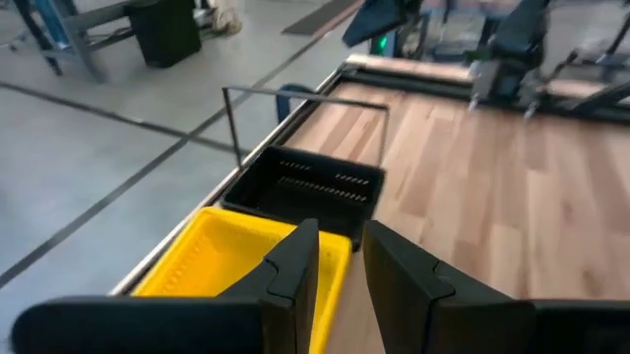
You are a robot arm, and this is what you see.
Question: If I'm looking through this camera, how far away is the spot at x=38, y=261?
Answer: 1517 millimeters

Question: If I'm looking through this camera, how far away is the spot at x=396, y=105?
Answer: 696 millimeters

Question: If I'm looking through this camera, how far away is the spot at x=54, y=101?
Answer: 2783 millimeters

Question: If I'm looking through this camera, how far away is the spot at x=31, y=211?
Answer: 1771 millimeters

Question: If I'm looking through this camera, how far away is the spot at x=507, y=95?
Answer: 658 millimeters

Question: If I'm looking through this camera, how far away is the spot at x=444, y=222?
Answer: 441 millimeters

